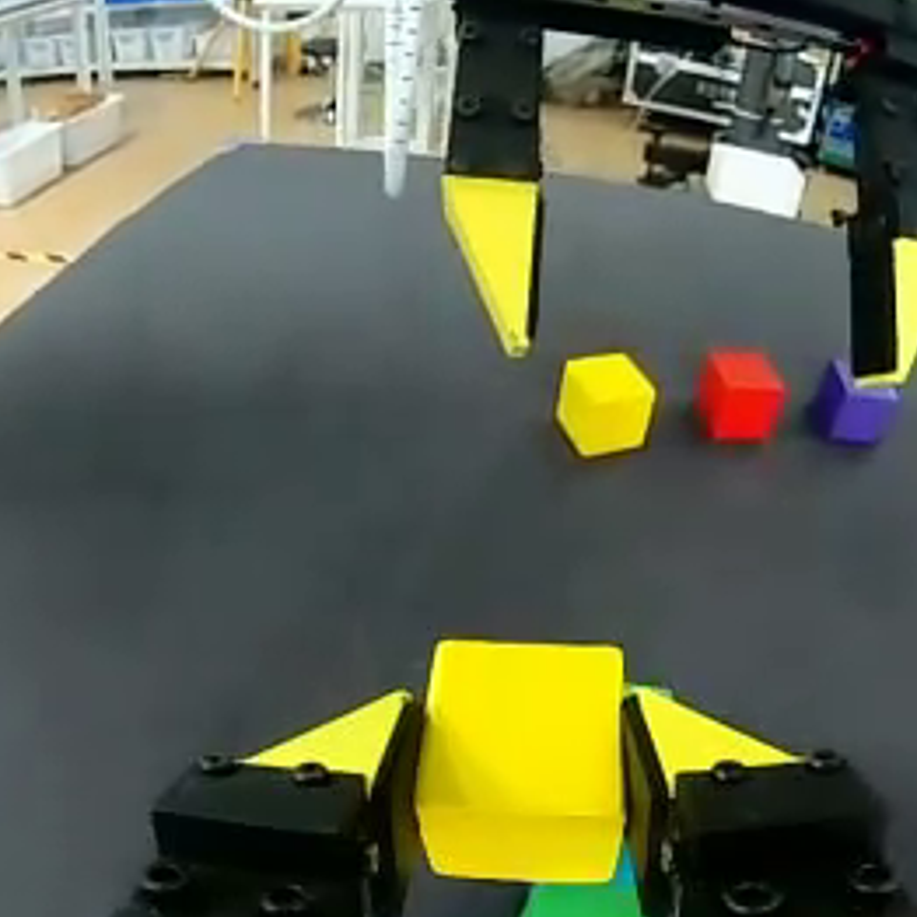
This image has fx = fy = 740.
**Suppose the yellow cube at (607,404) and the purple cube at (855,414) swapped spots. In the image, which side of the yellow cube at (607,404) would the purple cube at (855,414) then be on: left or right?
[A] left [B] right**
[A]

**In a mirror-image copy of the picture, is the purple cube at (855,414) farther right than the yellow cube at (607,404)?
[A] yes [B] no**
[B]

